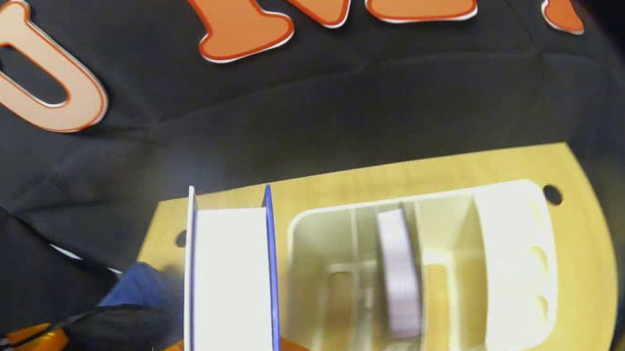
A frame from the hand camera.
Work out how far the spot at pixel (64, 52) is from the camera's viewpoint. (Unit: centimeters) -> 26.1
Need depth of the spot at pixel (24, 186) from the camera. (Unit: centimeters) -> 48.4
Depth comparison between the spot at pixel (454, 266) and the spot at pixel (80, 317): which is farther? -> spot at pixel (454, 266)
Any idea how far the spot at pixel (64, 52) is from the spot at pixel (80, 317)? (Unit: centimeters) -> 40.2
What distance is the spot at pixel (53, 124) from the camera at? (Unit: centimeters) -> 36.9
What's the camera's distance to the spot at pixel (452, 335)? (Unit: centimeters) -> 37.1
